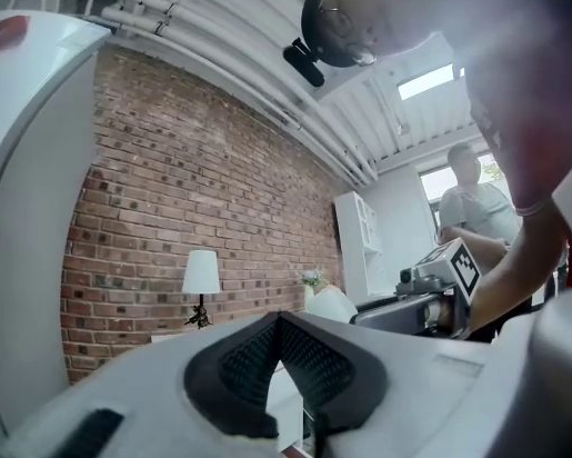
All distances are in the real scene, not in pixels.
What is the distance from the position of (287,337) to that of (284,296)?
1.10m

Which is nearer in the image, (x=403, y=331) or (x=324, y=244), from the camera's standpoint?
(x=403, y=331)

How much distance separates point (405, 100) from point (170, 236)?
9.038ft

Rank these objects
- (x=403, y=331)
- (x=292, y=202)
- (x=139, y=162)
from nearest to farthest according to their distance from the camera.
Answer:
(x=403, y=331) → (x=139, y=162) → (x=292, y=202)

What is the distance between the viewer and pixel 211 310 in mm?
738

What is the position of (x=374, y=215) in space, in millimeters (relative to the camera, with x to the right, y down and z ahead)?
(1354, -214, 2417)

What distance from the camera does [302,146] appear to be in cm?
184.7

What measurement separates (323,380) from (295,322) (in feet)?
0.12

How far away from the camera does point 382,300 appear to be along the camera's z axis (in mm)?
211

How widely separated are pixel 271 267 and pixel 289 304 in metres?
0.31

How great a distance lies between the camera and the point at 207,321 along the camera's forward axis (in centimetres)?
58.2

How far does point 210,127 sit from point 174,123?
24.9 cm

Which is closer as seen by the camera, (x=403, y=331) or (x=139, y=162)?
(x=403, y=331)

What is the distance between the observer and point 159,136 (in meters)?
0.71

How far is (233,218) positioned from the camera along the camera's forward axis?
0.97 meters

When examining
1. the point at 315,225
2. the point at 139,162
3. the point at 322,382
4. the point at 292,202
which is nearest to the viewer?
the point at 322,382

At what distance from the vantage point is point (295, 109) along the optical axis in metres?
1.39

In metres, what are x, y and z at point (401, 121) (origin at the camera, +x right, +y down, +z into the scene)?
(1.628, -1.492, 1.882)

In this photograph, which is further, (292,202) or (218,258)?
(292,202)

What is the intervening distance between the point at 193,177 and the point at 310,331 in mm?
976

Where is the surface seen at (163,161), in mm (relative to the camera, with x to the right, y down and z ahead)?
(-631, -357, 715)

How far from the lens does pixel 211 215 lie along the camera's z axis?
86.6cm

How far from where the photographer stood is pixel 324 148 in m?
1.95
